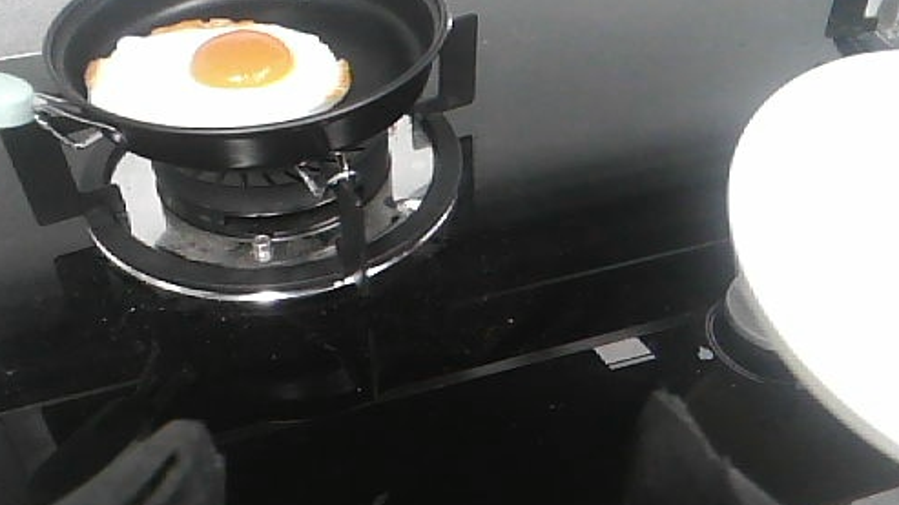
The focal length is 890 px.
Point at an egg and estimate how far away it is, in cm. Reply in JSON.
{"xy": [214, 72], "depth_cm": 37.0}
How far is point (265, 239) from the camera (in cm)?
38.3
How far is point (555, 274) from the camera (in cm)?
38.4
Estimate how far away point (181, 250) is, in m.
0.384
